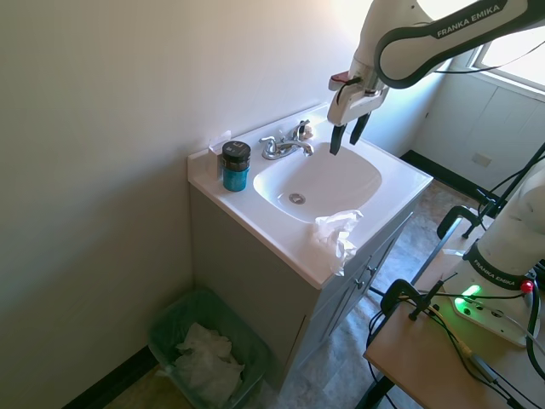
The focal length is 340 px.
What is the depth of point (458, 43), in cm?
52.4
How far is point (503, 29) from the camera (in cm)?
49.1
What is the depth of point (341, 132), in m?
0.782
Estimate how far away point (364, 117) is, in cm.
83.3
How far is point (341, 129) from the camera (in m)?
0.773
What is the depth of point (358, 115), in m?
0.776
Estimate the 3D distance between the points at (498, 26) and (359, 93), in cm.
27.1
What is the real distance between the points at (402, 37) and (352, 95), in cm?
16.1
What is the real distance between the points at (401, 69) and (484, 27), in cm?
12.4
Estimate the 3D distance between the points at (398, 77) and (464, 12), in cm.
12.6
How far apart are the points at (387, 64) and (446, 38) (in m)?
0.094
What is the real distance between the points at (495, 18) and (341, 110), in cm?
29.3
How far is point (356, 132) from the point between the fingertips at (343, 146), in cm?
5.0
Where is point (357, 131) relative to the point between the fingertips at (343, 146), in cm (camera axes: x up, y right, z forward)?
3.9, 3.5, 0.0
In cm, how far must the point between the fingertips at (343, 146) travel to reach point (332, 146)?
5.4
